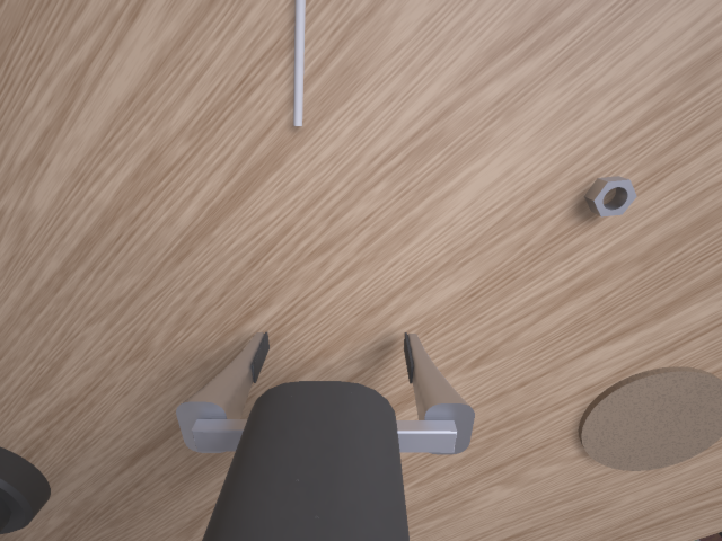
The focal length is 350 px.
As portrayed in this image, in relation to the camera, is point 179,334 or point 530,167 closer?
point 530,167

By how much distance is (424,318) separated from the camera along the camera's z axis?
199 millimetres

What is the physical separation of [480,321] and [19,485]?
35.3cm

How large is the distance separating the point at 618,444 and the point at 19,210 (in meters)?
0.381

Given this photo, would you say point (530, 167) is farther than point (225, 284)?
No

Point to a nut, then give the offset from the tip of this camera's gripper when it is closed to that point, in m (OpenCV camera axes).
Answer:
(616, 202), offset (0.132, -0.070, -0.028)

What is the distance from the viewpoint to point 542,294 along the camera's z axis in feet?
0.622

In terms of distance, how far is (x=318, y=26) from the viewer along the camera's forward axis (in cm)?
13.9

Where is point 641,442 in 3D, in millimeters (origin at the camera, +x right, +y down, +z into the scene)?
(187, 115, 232)

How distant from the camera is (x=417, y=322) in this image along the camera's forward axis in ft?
0.657

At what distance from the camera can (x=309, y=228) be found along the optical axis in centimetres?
17.7

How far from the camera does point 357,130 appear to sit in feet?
0.510

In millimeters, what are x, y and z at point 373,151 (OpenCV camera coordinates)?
(6, -55, 159)

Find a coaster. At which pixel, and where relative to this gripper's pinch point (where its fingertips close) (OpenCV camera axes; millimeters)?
(653,419), offset (200, 57, 32)

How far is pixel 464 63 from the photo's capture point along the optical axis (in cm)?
14.3

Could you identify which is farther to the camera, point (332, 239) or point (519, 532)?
point (519, 532)

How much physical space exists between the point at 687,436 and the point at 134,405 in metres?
0.369

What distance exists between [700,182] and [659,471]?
214 millimetres

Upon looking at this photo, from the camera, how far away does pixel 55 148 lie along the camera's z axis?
16.3 centimetres
